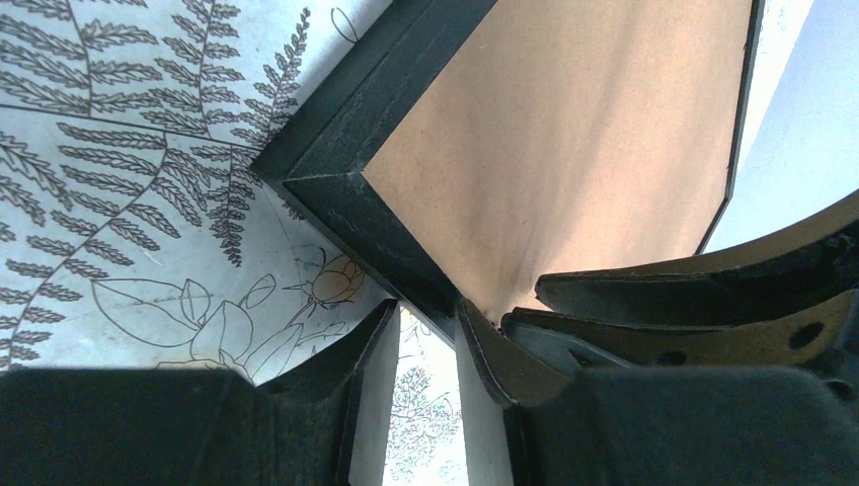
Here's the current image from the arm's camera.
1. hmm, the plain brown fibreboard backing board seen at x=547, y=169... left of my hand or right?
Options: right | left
right
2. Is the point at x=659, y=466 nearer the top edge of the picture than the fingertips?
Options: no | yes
no
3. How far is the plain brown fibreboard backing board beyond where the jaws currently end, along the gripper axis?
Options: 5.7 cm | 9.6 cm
5.7 cm
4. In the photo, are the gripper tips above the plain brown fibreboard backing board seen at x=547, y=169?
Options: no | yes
no
